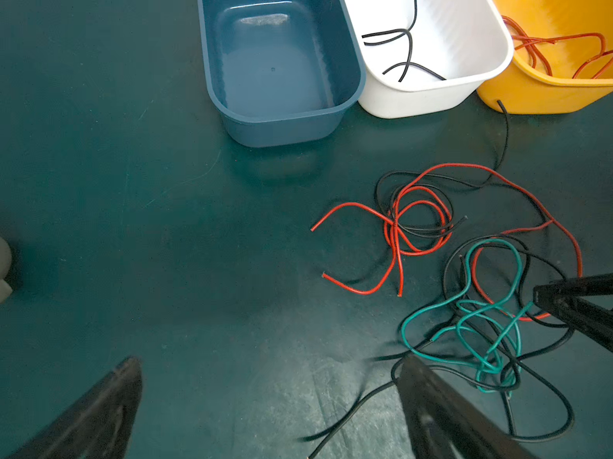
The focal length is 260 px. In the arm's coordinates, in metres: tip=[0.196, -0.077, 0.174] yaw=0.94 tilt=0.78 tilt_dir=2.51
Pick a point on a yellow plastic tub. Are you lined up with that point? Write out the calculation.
Yellow plastic tub: pixel (532, 93)
Where the gripper would land if lowered straight down: (264, 338)
Gap right in the picture ~ 0.300 m
Gap up in the picture ~ 0.240 m
Picture right, in the arm's axes = (cos(yaw), sin(yaw)) = (cos(0.94), sin(0.94)) = (0.590, 0.808)
Picture up, in the arm's axes = (-sin(yaw), cos(yaw)) = (-0.808, 0.590)
Move = gap right * picture right + gap up * picture up = 0.300 * (0.590, 0.808) + 0.240 * (-0.808, 0.590) = (-0.017, 0.384) m
Target = tip + move = (0.196, -0.077) + (-0.017, 0.384) = (0.179, 0.307) m
Length of the move = sqrt((-0.017)**2 + 0.384**2) = 0.384 m
Lined up (within 0.02 m)? 0.384 >= 0.02, so no
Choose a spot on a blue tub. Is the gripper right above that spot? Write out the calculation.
Blue tub: pixel (282, 57)
Where the gripper would land if lowered straight down: (264, 338)
Gap right in the picture ~ 0.024 m
Gap up in the picture ~ 0.328 m
Picture right, in the arm's axes = (cos(yaw), sin(yaw)) = (cos(0.94), sin(0.94)) = (0.590, 0.808)
Picture up, in the arm's axes = (-sin(yaw), cos(yaw)) = (-0.808, 0.590)
Move = gap right * picture right + gap up * picture up = 0.024 * (0.590, 0.808) + 0.328 * (-0.808, 0.590) = (-0.251, 0.213) m
Target = tip + move = (0.196, -0.077) + (-0.251, 0.213) = (-0.055, 0.136) m
Length of the move = sqrt((-0.251)**2 + 0.213**2) = 0.329 m
Lined up (within 0.02 m)? 0.329 >= 0.02, so no
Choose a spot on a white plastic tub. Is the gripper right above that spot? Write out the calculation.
White plastic tub: pixel (459, 31)
Where the gripper would land if lowered straight down: (264, 338)
Gap right in the picture ~ 0.248 m
Gap up in the picture ~ 0.342 m
Picture right, in the arm's axes = (cos(yaw), sin(yaw)) = (cos(0.94), sin(0.94)) = (0.590, 0.808)
Picture up, in the arm's axes = (-sin(yaw), cos(yaw)) = (-0.808, 0.590)
Move = gap right * picture right + gap up * picture up = 0.248 * (0.590, 0.808) + 0.342 * (-0.808, 0.590) = (-0.130, 0.402) m
Target = tip + move = (0.196, -0.077) + (-0.130, 0.402) = (0.066, 0.325) m
Length of the move = sqrt((-0.130)**2 + 0.402**2) = 0.422 m
Lined up (within 0.02 m)? 0.422 >= 0.02, so no
